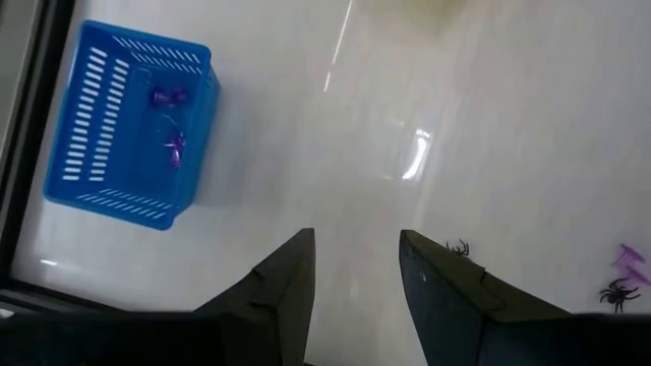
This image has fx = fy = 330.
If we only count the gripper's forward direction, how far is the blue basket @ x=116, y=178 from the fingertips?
204 millimeters
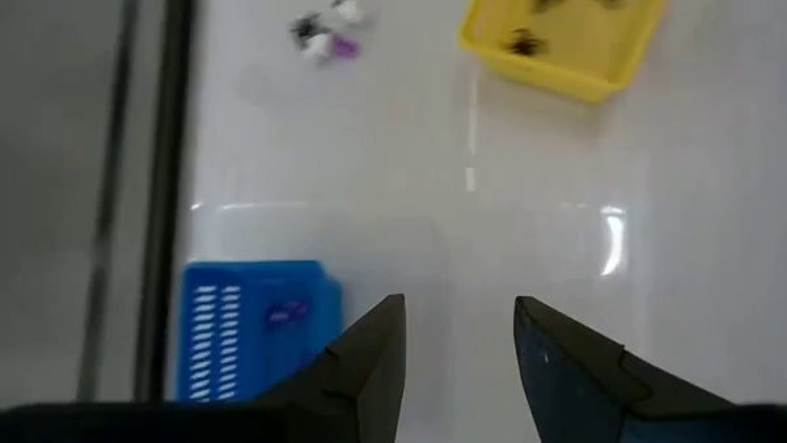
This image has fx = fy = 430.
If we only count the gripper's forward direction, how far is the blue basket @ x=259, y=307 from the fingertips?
211 millimeters
